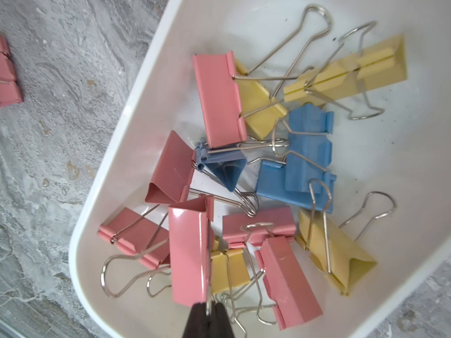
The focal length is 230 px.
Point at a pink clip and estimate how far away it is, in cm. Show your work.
Pixel: (215, 68)
Edge pixels: (200, 102), (239, 94)
Size in pixels = √((239 - 200)² + (102 - 94)²) = 40 px
Real size ≈ 2.4 cm
Distance from the camera = focal length · real size / size in pixels = 230 · 2.4 / 40 = 13.8 cm
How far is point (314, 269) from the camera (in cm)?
16.0
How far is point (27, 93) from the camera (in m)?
0.200
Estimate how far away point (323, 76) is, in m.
0.121
